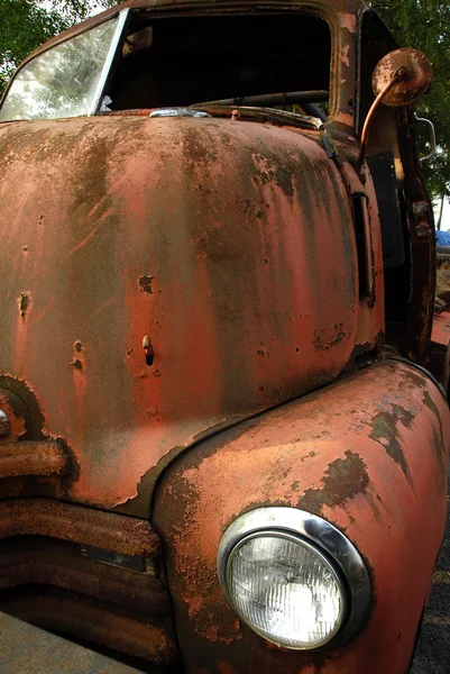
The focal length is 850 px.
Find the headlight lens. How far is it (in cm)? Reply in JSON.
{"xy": [294, 577], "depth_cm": 106.6}
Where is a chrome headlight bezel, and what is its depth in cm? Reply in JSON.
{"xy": [321, 547], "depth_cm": 104.8}
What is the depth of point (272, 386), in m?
1.311
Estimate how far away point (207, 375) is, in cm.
125.8
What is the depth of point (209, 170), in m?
1.294
